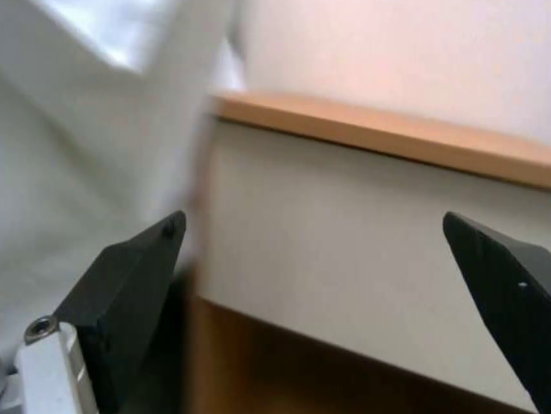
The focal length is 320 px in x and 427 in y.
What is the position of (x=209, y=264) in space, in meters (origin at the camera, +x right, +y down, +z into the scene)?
(-0.069, 0.045, 0.333)

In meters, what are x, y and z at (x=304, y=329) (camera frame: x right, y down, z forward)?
(0.029, 0.090, 0.309)

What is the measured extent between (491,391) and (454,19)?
1.393 feet

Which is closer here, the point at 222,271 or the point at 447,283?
the point at 447,283

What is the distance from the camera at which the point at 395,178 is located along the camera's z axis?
9.85 inches

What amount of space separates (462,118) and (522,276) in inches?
19.97

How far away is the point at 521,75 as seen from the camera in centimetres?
47.6

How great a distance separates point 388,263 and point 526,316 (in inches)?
7.36

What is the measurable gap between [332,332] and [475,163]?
16.3cm

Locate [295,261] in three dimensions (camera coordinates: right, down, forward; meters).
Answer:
(0.019, 0.039, 0.297)

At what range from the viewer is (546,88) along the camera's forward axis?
1.540 ft

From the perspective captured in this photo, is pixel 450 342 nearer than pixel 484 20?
Yes

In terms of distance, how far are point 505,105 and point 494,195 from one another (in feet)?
1.148

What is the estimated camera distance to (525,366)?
8.3 cm

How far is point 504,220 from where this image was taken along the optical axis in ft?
0.756

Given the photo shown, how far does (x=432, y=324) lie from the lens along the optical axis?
0.265 m

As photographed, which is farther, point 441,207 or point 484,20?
point 484,20

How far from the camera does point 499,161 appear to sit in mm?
216

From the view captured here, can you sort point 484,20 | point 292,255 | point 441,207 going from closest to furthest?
1. point 441,207
2. point 292,255
3. point 484,20

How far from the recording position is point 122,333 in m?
0.083

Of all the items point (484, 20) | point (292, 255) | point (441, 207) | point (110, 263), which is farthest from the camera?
point (484, 20)

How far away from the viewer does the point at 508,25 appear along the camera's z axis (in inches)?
18.55

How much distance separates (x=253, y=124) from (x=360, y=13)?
358 mm
